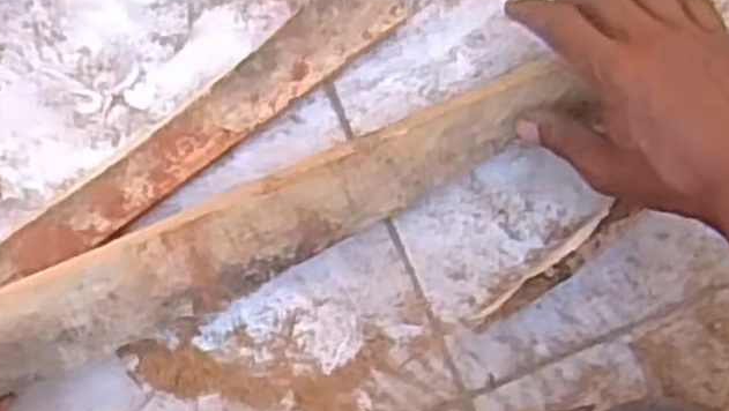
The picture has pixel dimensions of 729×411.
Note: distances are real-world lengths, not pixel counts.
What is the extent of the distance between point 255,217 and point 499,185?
0.466 ft

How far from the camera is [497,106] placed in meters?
0.497

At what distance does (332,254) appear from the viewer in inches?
20.87

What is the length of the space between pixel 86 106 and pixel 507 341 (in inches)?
11.02

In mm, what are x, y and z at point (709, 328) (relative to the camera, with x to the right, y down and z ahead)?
(196, 70, 527)

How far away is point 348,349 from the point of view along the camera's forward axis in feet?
1.734

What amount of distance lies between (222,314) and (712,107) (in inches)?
11.20

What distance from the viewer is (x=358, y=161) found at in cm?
49.2

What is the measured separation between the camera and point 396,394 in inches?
20.76

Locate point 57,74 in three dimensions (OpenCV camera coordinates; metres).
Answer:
(-0.181, -0.077, 0.532)

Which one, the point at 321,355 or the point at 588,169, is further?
the point at 321,355

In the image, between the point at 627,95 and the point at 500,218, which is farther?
the point at 500,218

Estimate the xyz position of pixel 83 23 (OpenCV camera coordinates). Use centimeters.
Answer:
(-16.5, -10.7, 53.2)

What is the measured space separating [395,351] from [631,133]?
0.611 feet

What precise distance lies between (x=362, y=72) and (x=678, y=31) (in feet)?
0.574

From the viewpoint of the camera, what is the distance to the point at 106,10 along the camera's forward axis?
531 millimetres

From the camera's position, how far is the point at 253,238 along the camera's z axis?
19.38 inches

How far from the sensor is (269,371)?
52.8 centimetres

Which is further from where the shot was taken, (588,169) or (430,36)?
(430,36)

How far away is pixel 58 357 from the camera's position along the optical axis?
0.495m

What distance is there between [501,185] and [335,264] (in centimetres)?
10.6
